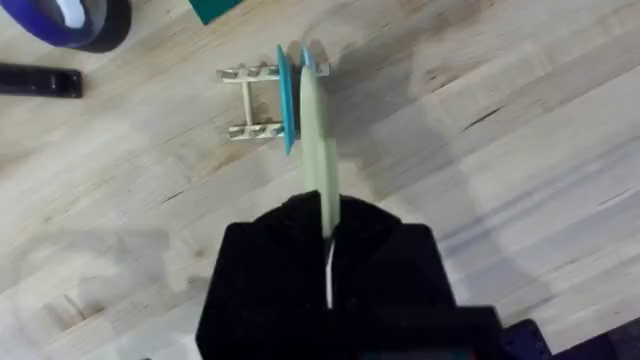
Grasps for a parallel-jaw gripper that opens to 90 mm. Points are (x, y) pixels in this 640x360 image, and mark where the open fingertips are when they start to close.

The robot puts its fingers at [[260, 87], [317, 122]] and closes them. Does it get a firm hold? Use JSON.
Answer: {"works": true}

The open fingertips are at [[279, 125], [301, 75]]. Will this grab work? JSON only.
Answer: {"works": false, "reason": "slips"}

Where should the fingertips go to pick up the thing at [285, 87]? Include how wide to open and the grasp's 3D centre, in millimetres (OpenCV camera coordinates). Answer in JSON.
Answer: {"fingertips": [[275, 102], [305, 100]], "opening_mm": 32, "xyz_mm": [-36, -78, 385]}

